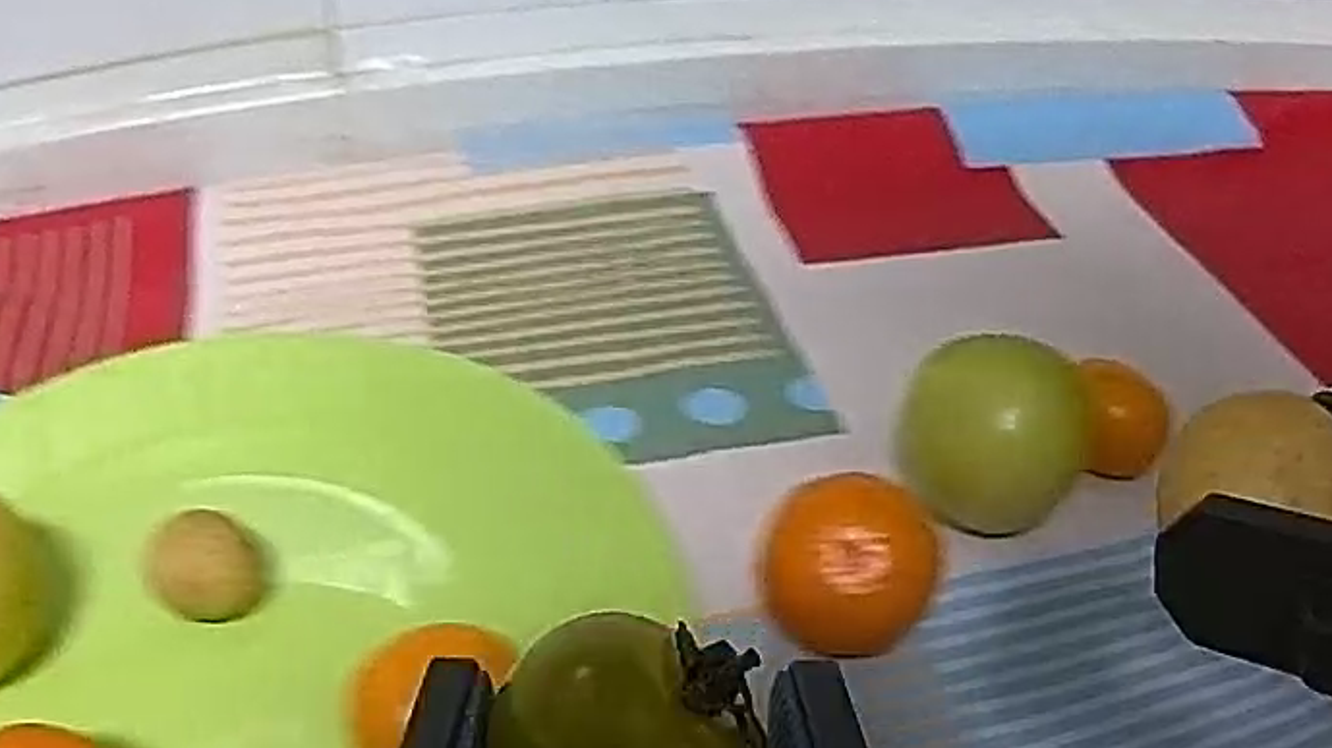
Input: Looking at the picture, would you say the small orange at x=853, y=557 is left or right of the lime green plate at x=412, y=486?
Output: Right
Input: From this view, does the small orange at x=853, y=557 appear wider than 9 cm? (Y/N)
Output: N
